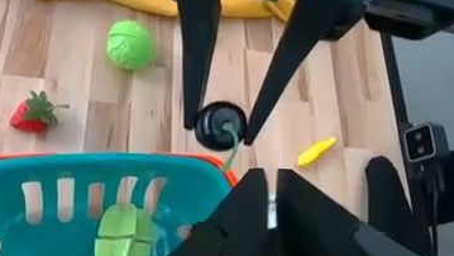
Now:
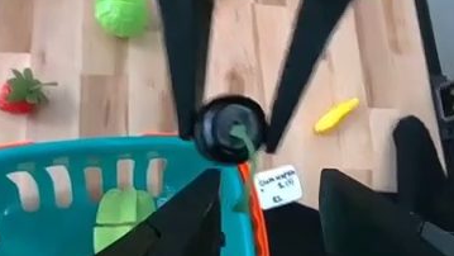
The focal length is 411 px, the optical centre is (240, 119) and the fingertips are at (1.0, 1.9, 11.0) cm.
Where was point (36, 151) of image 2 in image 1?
[53, 162]
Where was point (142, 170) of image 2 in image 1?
[141, 189]
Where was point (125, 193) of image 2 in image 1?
[125, 209]
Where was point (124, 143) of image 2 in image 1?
[133, 159]
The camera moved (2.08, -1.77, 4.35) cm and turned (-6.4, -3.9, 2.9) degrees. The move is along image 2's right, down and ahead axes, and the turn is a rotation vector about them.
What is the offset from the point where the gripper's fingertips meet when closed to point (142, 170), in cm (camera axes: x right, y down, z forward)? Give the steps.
In image 1: (141, 189)
Lens distortion: small
Without the rotation = (141, 189) rotated by (6.4, 3.9, -2.9) degrees = (174, 146)
Shift in x = 174 - 142 = 32 px
Pixels from centre = 174 - 240 = -66 px
Depth = (focal length · move right - pixels from centre · move ahead) / shift = (411 · 2.08 - (-66) · 4.35) / 32 = (854.88 - (-287.1)) / 32 = 1141.98 / 32 = 35.7 cm
Right of the camera = (x - centre x) · depth / focal length = (142 - 240) · 35.7 / 411 = -8.5 cm
Down from the camera = (y - centre y) · depth / focal length = (170 - 119) · 35.7 / 411 = 4.4 cm
Offset = (right, down, depth) - fingertips = (-8.5, 4.4, 35.7) - (1.0, 1.9, 11.0) = (-9.5, 2.5, 24.7) cm
Would the fingertips close on that exact spot? no
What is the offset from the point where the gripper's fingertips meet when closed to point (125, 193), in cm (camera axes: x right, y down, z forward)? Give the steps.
In image 1: (125, 209)
Lens distortion: small
Without the rotation = (125, 209) rotated by (6.4, 3.9, -2.9) degrees = (160, 166)
Shift in x = 160 - 125 = 35 px
Pixels from centre = 160 - 240 = -80 px
Depth = (focal length · move right - pixels from centre · move ahead) / shift = (411 · 2.08 - (-80) · 4.35) / 35 = (854.88 - (-348)) / 35 = 1202.88 / 35 = 34.4 cm
Right of the camera = (x - centre x) · depth / focal length = (125 - 240) · 34.4 / 411 = -9.6 cm
Down from the camera = (y - centre y) · depth / focal length = (193 - 119) · 34.4 / 411 = 6.2 cm
Offset = (right, down, depth) - fingertips = (-9.6, 6.2, 34.4) - (1.0, 1.9, 11.0) = (-10.6, 4.3, 23.4) cm
Would the fingertips close on that exact spot? no
